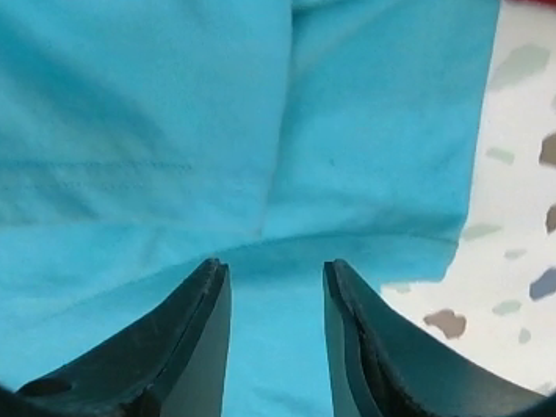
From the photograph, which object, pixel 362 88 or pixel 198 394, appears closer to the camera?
pixel 198 394

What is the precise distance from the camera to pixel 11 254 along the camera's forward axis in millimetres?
202

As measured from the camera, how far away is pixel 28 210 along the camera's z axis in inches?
7.48

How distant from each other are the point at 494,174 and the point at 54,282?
0.505 feet

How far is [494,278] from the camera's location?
23.2cm

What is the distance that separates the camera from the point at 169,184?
0.619 ft

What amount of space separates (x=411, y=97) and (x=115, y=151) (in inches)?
3.56

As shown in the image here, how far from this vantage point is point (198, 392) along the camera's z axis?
0.314 ft

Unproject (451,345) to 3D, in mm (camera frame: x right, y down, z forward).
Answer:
(70, 55, 249)

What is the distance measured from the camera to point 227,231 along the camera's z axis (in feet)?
0.664

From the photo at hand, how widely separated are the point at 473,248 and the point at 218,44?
12.0 centimetres

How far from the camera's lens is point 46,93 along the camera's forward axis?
0.172 meters

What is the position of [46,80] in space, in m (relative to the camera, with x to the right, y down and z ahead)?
(-0.064, -0.035, 0.170)

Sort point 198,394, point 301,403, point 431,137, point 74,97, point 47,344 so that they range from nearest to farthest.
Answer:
point 198,394 < point 74,97 < point 431,137 < point 47,344 < point 301,403

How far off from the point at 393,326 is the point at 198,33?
4.01 inches

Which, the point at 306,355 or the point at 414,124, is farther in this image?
the point at 306,355

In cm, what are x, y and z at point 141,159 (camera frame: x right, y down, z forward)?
(-4.1, -1.5, 18.5)

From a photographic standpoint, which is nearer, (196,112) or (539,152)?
(196,112)

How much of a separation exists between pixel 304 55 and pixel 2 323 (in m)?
0.141

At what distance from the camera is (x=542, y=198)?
215 millimetres

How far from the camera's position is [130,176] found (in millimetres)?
187

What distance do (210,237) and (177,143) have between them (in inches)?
1.47

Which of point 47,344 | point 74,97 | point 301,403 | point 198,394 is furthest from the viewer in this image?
point 301,403
